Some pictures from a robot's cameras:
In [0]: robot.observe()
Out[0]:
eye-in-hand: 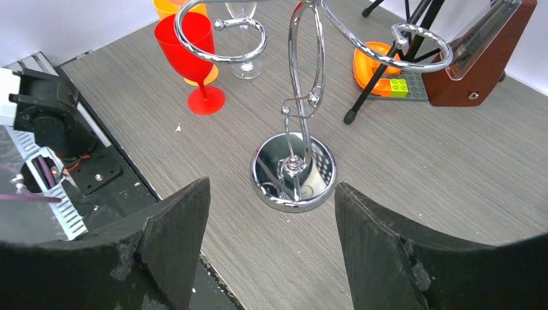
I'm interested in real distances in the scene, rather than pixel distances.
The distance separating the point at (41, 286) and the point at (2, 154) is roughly 63.1cm.
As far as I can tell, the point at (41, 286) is 4.8cm from the camera.
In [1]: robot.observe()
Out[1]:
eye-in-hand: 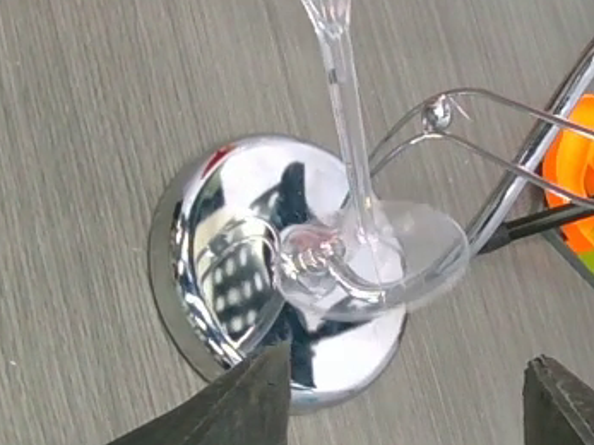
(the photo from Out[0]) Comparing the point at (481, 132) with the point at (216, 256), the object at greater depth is the point at (481, 132).
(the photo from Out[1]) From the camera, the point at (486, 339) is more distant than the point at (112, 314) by 12.5cm.
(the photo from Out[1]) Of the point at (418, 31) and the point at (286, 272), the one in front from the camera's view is the point at (286, 272).
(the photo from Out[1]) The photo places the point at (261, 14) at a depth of 44.8cm.
